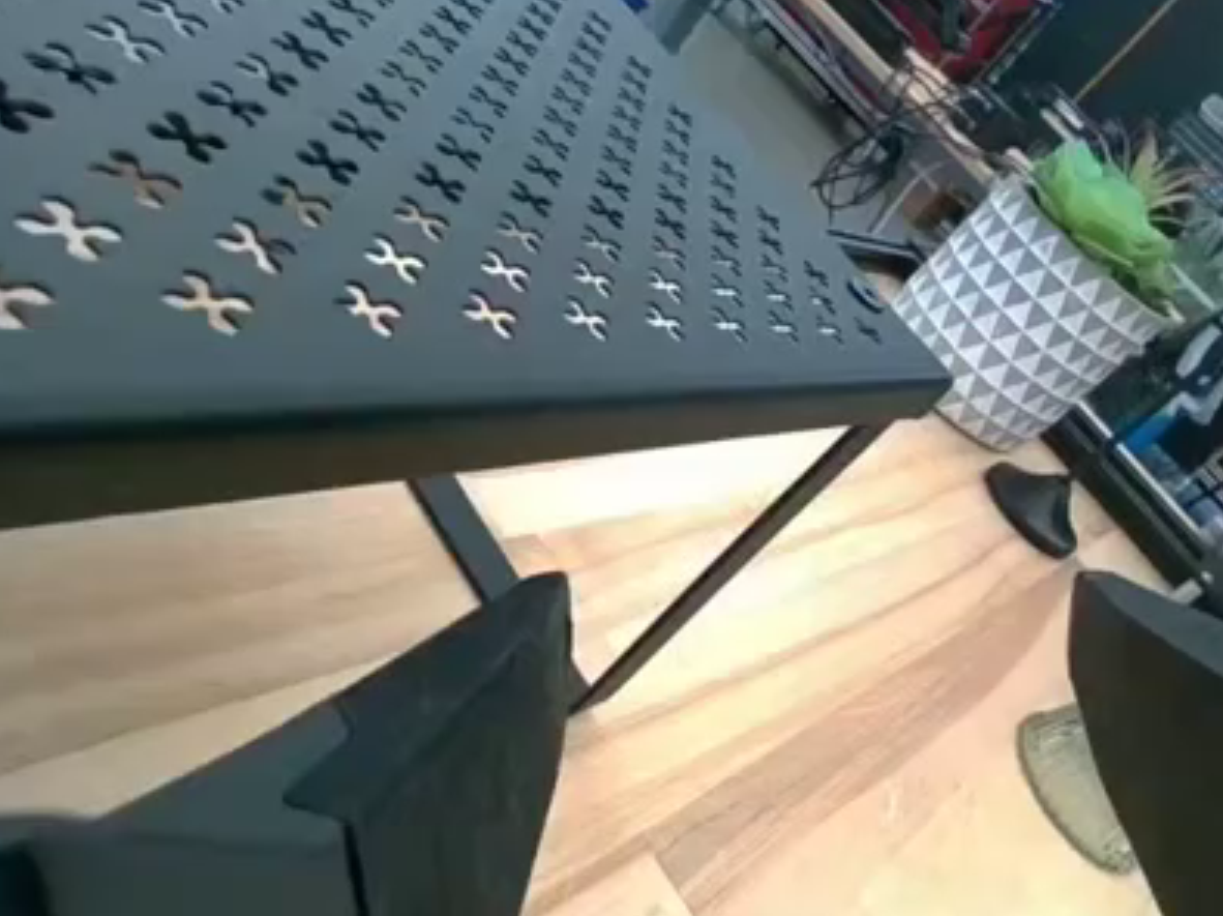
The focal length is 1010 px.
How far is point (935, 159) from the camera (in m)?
2.095
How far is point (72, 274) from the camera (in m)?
0.077
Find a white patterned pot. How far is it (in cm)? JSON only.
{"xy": [1016, 305], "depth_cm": 58.1}
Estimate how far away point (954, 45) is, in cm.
241.9
